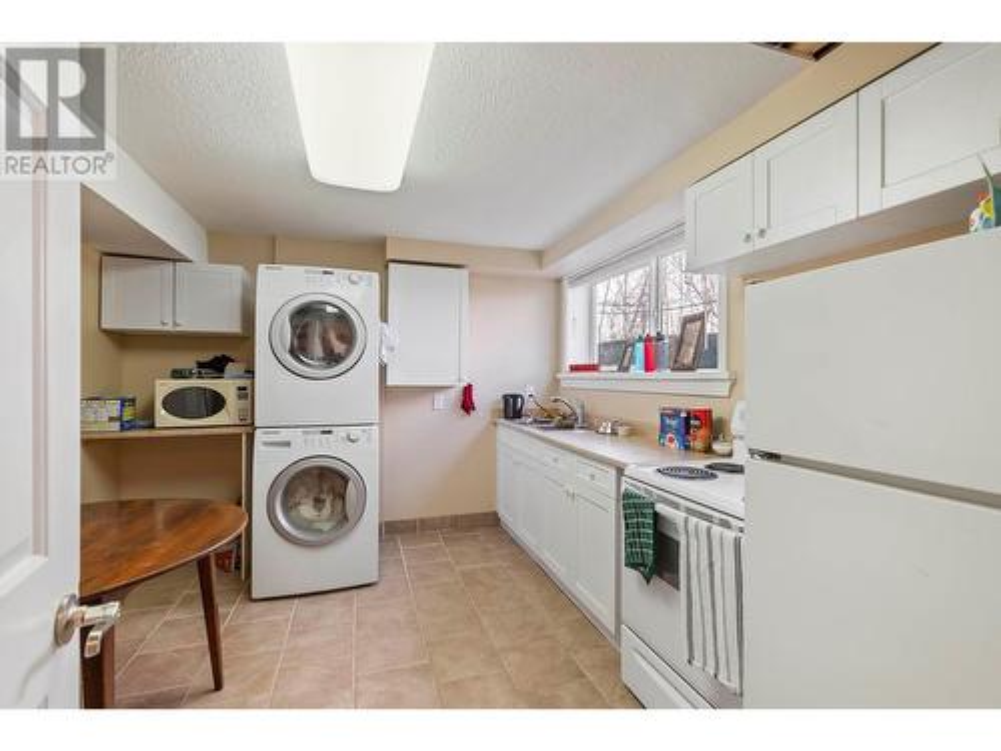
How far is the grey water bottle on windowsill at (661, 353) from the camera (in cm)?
279.1
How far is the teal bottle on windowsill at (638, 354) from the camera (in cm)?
293.6
